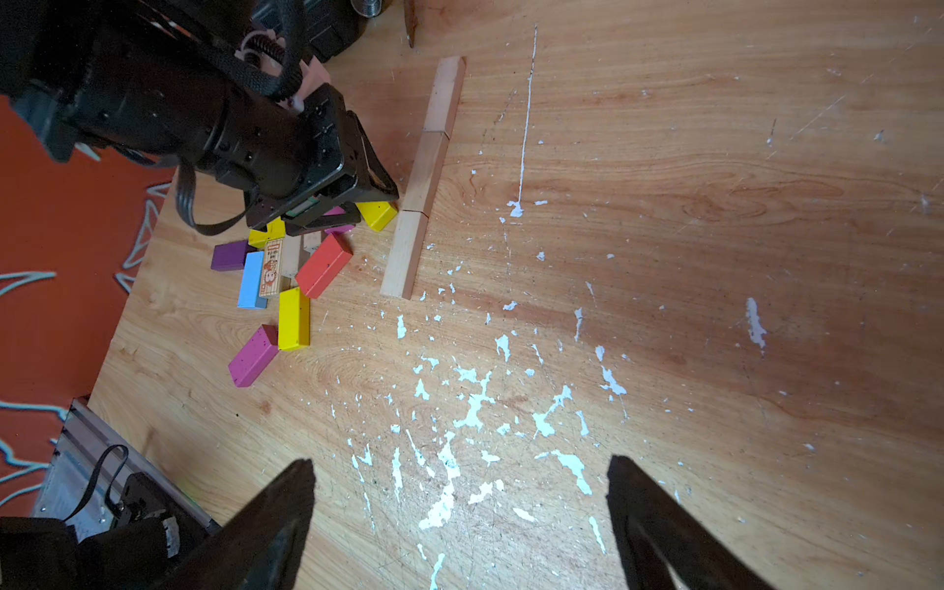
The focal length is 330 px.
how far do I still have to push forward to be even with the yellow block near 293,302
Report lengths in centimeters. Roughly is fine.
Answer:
24 cm
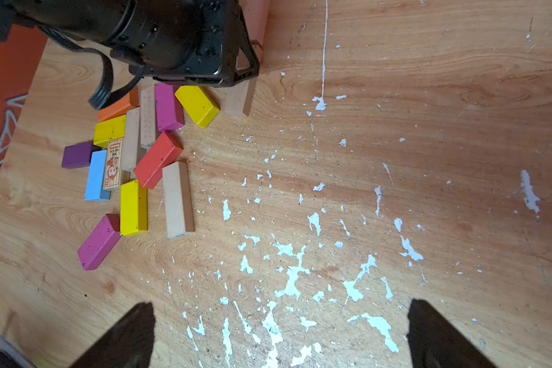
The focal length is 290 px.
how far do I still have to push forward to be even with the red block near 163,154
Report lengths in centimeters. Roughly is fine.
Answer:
24 cm
